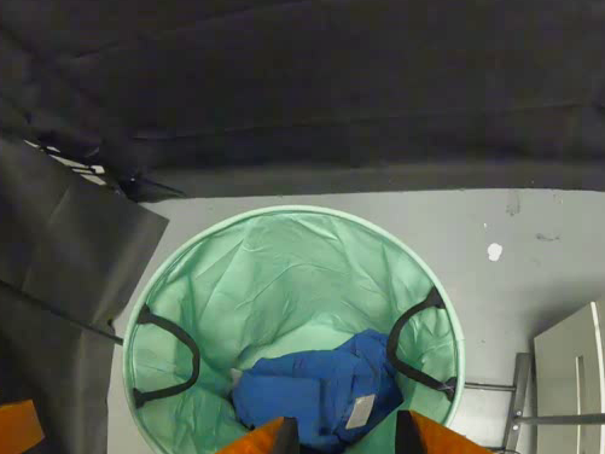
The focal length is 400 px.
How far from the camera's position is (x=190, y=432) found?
432 mm

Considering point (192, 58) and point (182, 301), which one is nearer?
point (182, 301)

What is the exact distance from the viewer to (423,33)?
62.3 cm

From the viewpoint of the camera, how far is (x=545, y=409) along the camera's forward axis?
0.59 m

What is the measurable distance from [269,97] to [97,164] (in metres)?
0.54

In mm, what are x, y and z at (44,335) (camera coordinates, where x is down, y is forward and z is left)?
(282, 779, 653)

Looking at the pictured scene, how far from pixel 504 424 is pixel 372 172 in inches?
30.89

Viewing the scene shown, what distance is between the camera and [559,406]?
530mm

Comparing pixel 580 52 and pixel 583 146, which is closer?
pixel 580 52

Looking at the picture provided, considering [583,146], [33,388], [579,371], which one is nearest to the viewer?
[579,371]

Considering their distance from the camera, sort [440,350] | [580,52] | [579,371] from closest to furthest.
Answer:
[440,350] < [579,371] < [580,52]

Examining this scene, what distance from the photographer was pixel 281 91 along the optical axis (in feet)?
2.55

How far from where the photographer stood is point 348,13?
0.60 metres

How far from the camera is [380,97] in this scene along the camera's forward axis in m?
0.78

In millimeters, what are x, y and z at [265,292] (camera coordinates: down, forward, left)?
(124, 641, 64)

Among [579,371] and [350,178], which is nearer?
[579,371]

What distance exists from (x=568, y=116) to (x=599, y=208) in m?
0.39

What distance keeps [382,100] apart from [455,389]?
2.213 ft

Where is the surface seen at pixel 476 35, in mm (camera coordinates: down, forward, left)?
(-426, 608, -319)

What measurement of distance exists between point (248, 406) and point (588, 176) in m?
1.16

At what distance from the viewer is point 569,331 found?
54.9 cm

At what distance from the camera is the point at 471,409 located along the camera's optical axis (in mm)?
713

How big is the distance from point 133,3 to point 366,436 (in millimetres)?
968
